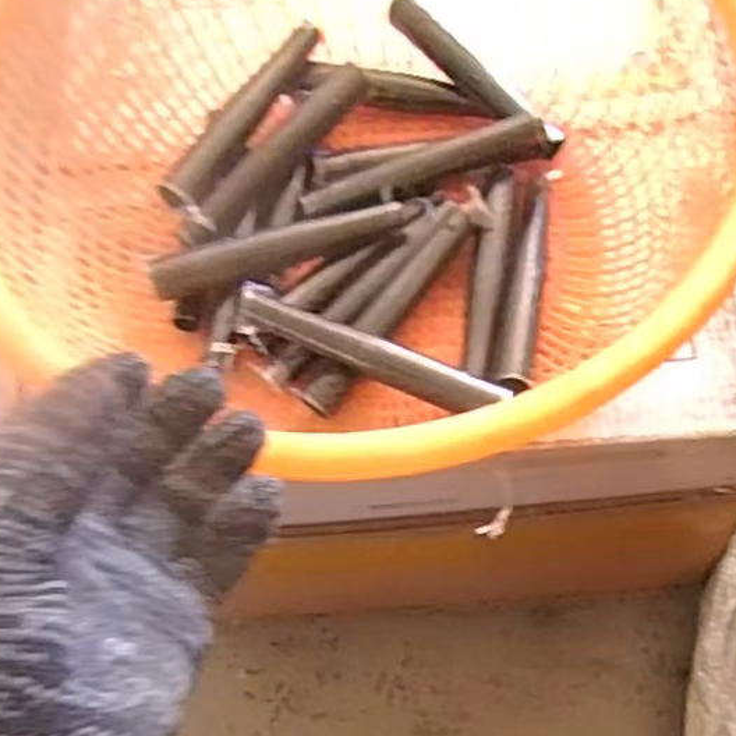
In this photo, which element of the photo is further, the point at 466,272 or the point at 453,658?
the point at 453,658

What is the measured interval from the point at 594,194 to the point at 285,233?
0.194m

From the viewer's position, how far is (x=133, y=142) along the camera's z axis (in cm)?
57.9

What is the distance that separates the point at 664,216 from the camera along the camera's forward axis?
19.73 inches

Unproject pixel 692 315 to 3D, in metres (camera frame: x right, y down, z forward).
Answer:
(0.138, -0.020, 0.356)

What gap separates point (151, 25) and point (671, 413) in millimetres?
383

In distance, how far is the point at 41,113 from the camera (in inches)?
20.95

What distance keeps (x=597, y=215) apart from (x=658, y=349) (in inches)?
8.18

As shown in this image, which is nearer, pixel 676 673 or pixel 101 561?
pixel 101 561

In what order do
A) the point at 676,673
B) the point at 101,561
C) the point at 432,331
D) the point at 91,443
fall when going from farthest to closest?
the point at 676,673 → the point at 432,331 → the point at 101,561 → the point at 91,443

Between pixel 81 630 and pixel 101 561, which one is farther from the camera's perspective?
pixel 101 561

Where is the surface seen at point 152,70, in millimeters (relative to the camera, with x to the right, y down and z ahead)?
(-123, -170, 585)

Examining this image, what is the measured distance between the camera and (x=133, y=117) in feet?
1.899

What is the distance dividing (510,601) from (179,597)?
496mm

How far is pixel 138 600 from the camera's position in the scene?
25.9cm

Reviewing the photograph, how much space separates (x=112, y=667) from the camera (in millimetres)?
232

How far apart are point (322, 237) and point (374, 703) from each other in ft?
1.303

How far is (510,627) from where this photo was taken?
0.699 m

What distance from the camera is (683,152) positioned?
491mm

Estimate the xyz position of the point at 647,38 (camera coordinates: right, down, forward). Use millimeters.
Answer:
(170, -189, 535)

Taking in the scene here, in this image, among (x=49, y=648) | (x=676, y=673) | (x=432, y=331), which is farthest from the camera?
(x=676, y=673)

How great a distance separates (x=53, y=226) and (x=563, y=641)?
0.480m

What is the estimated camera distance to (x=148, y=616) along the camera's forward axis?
25.7 cm
